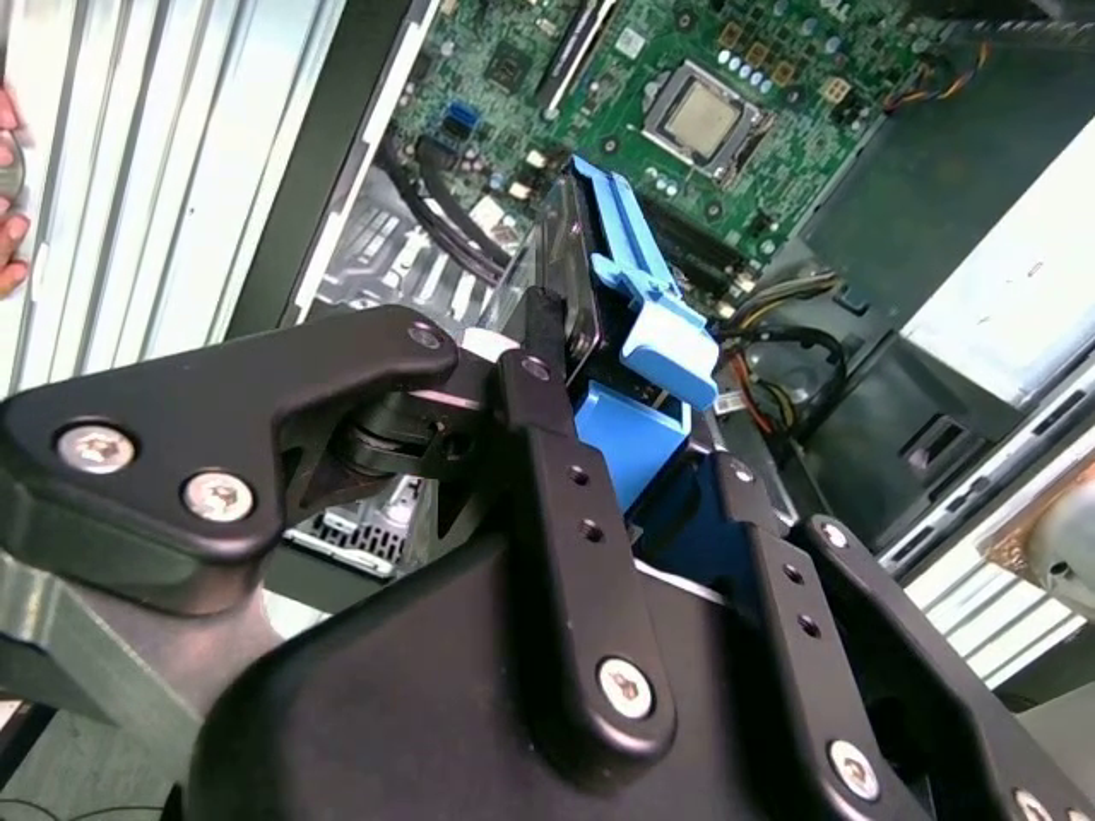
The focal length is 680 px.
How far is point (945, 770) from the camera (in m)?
0.086
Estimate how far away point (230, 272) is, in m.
0.462
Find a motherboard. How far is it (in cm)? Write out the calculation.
Pixel: (731, 106)
Edge pixels: (394, 135), (870, 135)
Size in pixels = 870 - 394 = 476 px
Actual size ~ 27.6 cm
Distance from the camera = focal length * actual size / size in pixels = 680 * 27.6 / 476 = 39.4 cm
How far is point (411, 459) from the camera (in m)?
0.106
